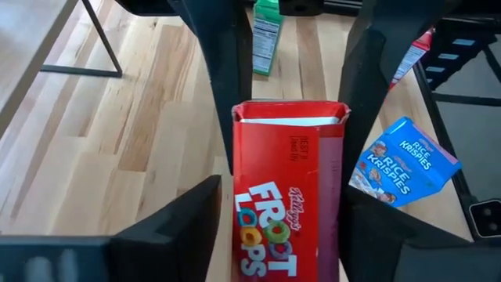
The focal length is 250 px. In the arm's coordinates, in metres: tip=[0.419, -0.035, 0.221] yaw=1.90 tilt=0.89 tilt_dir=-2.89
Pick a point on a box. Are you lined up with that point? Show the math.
Box: at (286, 195)
Going straight down, the gripper lands at: (275, 187)
Error right in the image ~ -0.003 m
Error up in the image ~ -0.015 m
Image right, in the arm's axes = (cos(yaw), sin(yaw)) = (cos(1.90), sin(1.90)) = (-0.323, 0.946)
Image up, in the arm's axes = (-sin(yaw), cos(yaw)) = (-0.946, -0.323)
Move = error right * image right + error up * image up = -0.003 * (-0.323, 0.946) + (-0.015) * (-0.946, -0.323) = (0.015, 0.002) m
New position = tip + move = (0.419, -0.035) + (0.015, 0.002) = (0.434, -0.033) m
Length of the move = sqrt(0.015**2 + 0.002**2) = 0.015 m
Lined up (within 0.02 m)? 0.015 < 0.02, so yes
